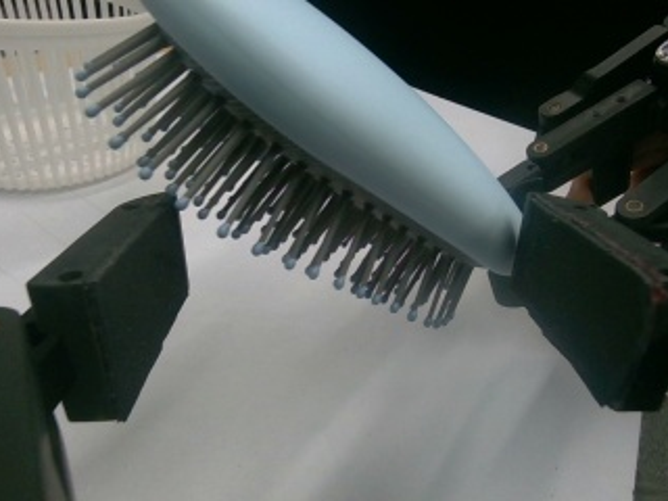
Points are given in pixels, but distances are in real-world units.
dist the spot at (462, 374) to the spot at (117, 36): 24.8 centimeters
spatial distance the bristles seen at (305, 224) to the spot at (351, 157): 2.3 centimeters
